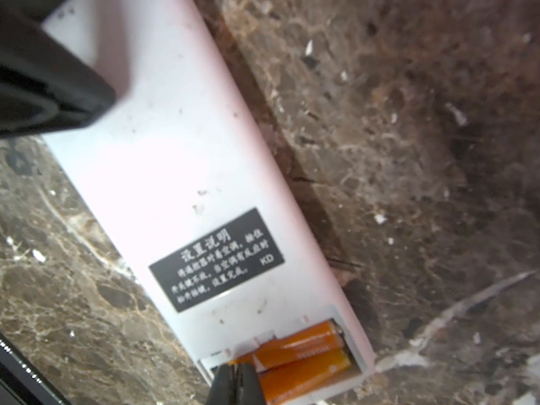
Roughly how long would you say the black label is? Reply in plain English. It's about 0.036 m long.
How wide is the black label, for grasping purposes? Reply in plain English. Approximately 0.017 m.
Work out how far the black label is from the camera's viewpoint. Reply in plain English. Somewhere near 0.085 m.
